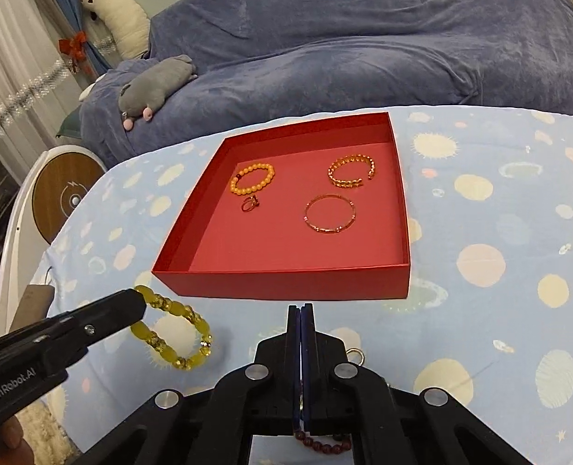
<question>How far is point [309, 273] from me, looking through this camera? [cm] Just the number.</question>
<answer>21.3</answer>
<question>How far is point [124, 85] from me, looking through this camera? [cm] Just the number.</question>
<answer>112.6</answer>
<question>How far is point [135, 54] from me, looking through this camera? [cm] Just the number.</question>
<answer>139.2</answer>
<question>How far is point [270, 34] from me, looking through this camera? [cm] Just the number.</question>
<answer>108.6</answer>
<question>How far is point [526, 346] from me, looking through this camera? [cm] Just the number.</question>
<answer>15.3</answer>
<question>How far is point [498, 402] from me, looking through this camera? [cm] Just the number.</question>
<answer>13.7</answer>
